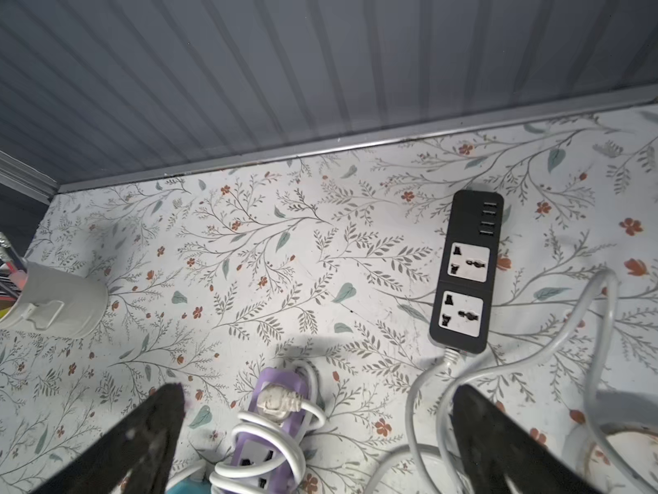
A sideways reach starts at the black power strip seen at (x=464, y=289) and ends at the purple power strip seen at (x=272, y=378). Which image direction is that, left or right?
Left
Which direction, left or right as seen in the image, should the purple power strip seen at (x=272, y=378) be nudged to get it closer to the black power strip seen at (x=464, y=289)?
Right
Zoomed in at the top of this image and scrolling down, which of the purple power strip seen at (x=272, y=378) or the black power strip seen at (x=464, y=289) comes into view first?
The black power strip
